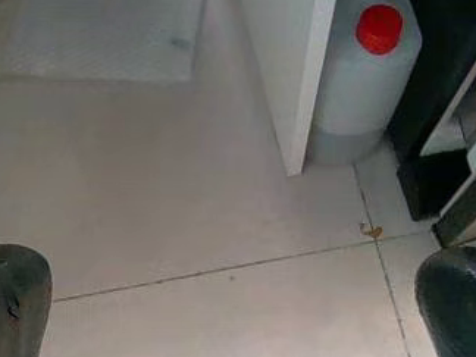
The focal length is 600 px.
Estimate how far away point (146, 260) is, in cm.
72.9
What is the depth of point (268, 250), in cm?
72.5
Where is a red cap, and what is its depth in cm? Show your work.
Position in the image: (379, 28)
Edge pixels: (372, 51), (387, 4)
Apparent size = √((387 − 372)² + (51 − 4)²) = 49 px
Actual size ≈ 4.3 cm
Depth = focal length × actual size / apparent size = 600 × 4.3 / 49 = 52.7 cm
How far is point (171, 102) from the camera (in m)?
0.804
